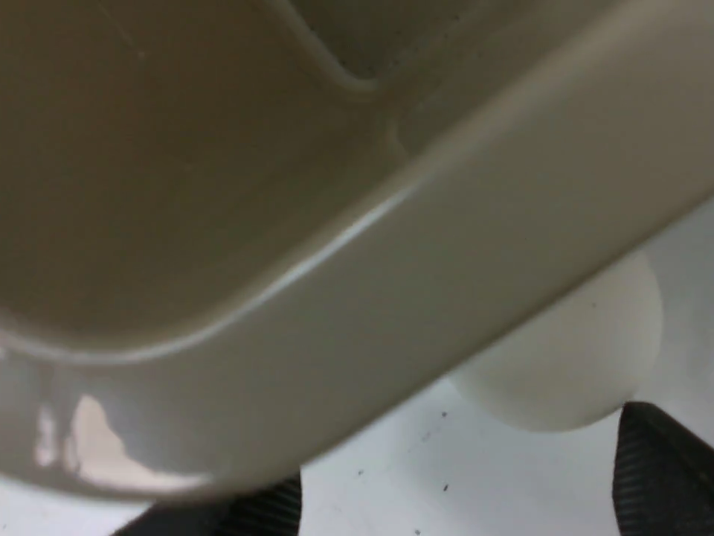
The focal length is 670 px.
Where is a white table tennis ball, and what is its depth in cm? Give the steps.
Location: (552, 378)
Opposite edges: (495, 415), (661, 305)
Size in pixels = √((661 - 495)² + (415 - 305)²) = 199 px
Physical size ≈ 3.4 cm
Depth = focal length × physical size / size in pixels = 670 × 3.4 / 199 = 11.4 cm
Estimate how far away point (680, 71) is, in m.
0.045
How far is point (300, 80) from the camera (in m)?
0.132
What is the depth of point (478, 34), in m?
0.129
